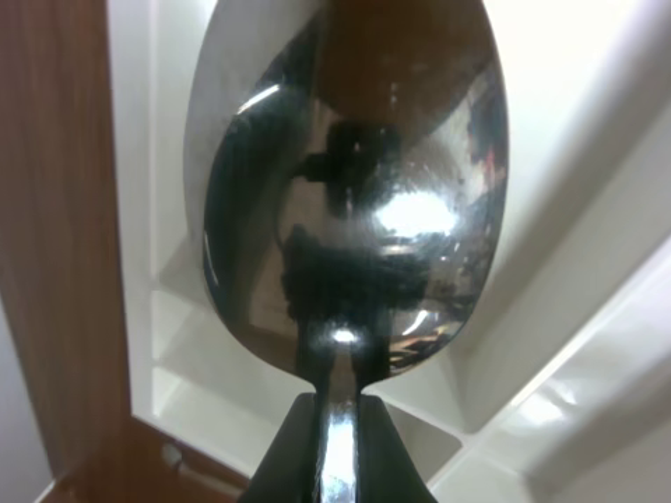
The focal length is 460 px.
camera-to-point x=127, y=99 distance: 19.3 centimetres
closer: point x=550, y=196 or point x=18, y=344: point x=550, y=196
distance point x=127, y=99 to point x=18, y=344: 44.5 centimetres
point x=58, y=53 observed depth: 25.7 centimetres
lens-to-point x=134, y=248 distance: 24.9 centimetres
spatial distance point x=134, y=248 to point x=550, y=196: 21.3 centimetres
spatial distance point x=482, y=375 to point x=304, y=460: 20.0 centimetres
point x=304, y=460 camera range: 6.6 centimetres
